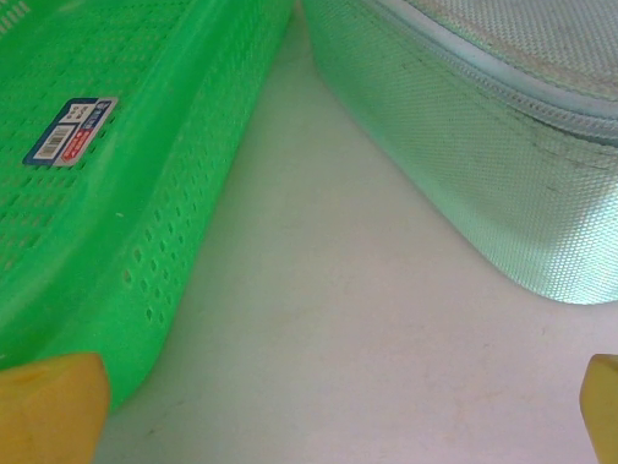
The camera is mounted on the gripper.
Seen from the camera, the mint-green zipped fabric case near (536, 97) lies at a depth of 4.5 in.
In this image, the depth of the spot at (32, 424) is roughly 3.1 in.
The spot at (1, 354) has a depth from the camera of 3.4 in.
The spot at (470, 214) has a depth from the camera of 6.8 in.
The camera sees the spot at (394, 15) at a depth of 5.7 in.
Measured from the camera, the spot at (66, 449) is 3.5 in away.
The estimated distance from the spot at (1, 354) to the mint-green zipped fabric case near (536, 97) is 4.9 in.
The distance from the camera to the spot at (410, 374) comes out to 6.5 in.
